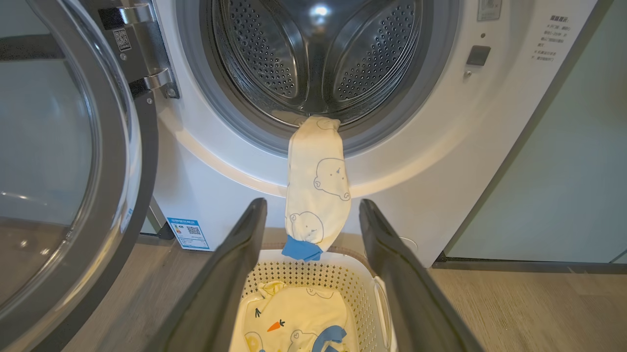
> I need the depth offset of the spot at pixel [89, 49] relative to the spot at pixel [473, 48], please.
-11.5 centimeters
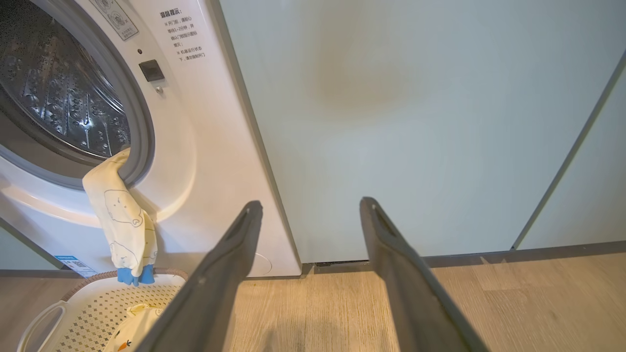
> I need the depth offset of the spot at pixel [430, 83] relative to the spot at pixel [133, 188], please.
-14.5 centimeters
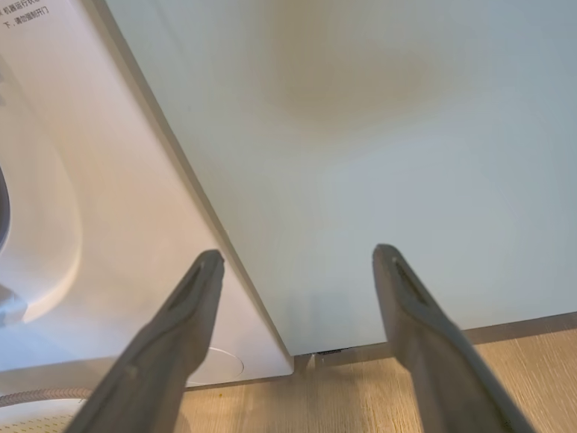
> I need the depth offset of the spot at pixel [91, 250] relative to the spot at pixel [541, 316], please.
-8.1 centimeters
